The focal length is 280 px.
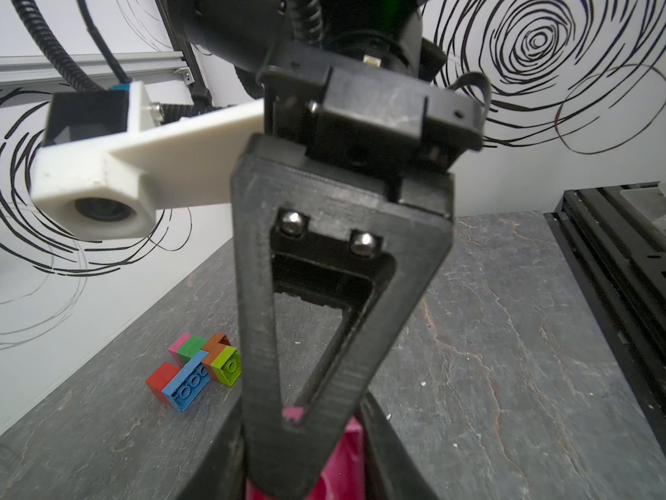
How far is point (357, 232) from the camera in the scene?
0.077 m

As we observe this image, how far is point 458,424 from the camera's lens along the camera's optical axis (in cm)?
25.7

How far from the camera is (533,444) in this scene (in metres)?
0.235

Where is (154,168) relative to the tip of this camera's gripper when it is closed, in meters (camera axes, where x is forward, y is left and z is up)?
(0.004, 0.058, 0.079)

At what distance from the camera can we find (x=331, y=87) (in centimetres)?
7.0

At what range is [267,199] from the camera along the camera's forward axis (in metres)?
0.072

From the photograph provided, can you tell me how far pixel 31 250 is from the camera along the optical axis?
0.399m

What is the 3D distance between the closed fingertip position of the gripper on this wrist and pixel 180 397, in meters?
0.315

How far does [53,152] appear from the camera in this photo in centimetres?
8.6

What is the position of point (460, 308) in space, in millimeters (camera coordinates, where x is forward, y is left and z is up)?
(369, -158, -69)

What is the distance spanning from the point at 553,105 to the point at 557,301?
32.8 centimetres

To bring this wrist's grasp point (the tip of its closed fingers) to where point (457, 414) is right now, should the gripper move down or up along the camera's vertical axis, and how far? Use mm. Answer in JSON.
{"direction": "down", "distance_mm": 88}

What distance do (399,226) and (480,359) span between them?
28.7 centimetres

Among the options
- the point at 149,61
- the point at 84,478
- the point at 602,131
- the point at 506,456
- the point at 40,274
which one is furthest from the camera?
the point at 149,61

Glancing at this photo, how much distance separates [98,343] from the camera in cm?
47.3

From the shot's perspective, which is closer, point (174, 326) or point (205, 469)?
point (205, 469)

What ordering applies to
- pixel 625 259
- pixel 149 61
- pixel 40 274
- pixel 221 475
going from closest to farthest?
pixel 221 475 < pixel 625 259 < pixel 40 274 < pixel 149 61

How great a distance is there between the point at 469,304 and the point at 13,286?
65.8 centimetres

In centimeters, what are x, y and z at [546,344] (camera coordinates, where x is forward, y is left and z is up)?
(30.5, -21.4, -8.9)

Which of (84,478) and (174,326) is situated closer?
(84,478)

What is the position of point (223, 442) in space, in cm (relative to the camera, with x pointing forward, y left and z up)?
(6.8, 2.8, -4.6)

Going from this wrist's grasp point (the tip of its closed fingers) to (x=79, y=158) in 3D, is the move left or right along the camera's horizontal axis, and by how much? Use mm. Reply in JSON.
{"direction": "left", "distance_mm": 77}

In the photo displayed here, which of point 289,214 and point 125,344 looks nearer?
point 289,214

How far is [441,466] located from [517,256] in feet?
1.002

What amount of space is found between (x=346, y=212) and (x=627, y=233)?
19.82 inches

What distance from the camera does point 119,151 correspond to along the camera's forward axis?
0.090 metres

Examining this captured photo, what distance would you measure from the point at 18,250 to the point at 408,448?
23.29 inches
